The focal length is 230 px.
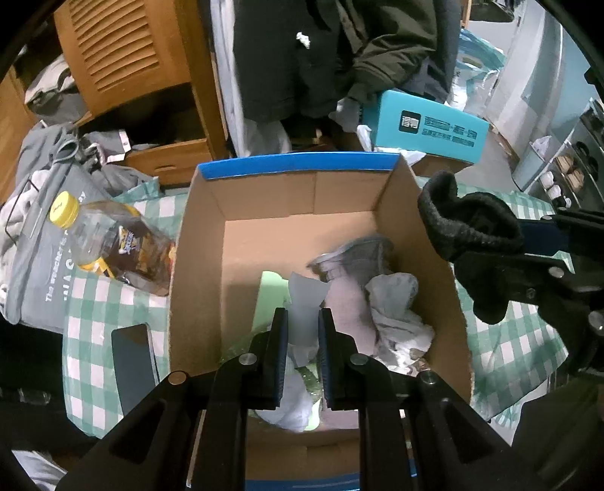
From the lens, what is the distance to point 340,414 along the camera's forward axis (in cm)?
19.8

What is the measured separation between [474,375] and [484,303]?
23.2 centimetres

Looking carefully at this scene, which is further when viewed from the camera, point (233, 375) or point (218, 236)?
point (218, 236)

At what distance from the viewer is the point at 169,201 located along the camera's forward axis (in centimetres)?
32.0

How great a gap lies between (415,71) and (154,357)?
707mm

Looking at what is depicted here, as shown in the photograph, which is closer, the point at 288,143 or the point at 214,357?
the point at 214,357

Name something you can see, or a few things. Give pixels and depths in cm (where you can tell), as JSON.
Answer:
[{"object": "grey bag", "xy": [38, 257]}, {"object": "crumpled white cloth", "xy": [396, 302], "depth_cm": 18.2}, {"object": "open cardboard box", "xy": [298, 166], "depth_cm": 23.2}, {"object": "wooden wardrobe", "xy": [125, 57]}, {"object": "pale grey cloth", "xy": [304, 298], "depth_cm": 12.3}, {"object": "teal carton", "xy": [427, 132], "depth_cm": 42.1}]

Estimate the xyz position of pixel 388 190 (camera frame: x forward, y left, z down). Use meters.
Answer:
(0.263, -0.108, -0.080)

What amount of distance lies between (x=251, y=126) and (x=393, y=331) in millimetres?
611

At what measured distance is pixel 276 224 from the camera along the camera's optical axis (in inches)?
12.20

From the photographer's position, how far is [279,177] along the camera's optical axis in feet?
0.806

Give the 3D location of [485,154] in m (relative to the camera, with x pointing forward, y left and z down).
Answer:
(1.005, -1.164, -0.631)

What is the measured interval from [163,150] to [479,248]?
82.6 cm

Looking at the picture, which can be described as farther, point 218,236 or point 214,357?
point 218,236

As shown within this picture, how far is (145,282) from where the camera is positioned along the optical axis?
0.208 m

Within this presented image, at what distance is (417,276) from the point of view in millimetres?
214

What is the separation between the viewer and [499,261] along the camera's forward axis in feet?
0.222

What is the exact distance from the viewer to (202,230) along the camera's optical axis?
22.8 cm
